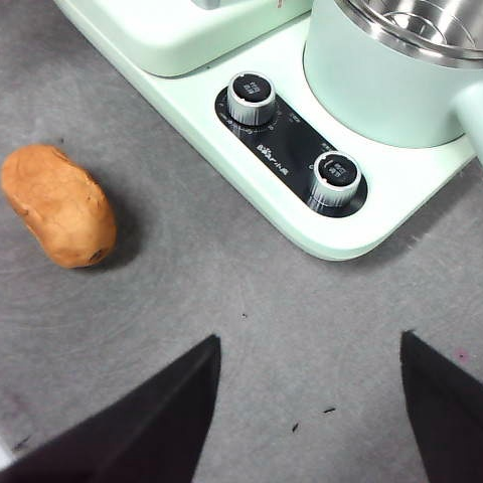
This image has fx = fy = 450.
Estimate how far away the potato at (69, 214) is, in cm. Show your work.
Actual size ≈ 9.0 cm
Edges: (20, 148), (102, 259)
Size in the image = √((102 − 20)² + (259 − 148)²) = 138 px
Depth = focal length × actual size / size in the image = 450 × 9.0 / 138 = 29.3 cm
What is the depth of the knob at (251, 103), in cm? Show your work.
Actual size ≈ 3.6 cm
Edges: (251, 72), (251, 125)
Size in the image = 125 − 72 = 53 px
Depth = focal length × actual size / size in the image = 450 × 3.6 / 53 = 30.6 cm
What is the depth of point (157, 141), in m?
0.372
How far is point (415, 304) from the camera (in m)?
0.348
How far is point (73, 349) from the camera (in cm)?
29.2
